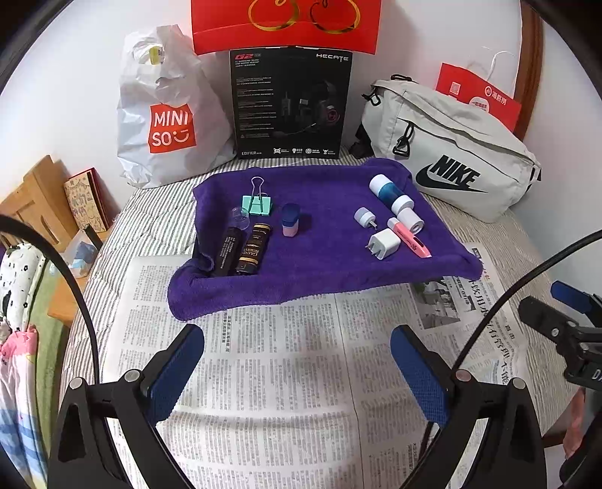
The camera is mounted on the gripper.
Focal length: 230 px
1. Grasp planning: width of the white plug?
3.9 centimetres
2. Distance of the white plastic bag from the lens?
26.4 centimetres
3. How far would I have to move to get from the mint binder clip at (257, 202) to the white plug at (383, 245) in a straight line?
18.1 centimetres
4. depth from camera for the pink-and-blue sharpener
27.3 centimetres
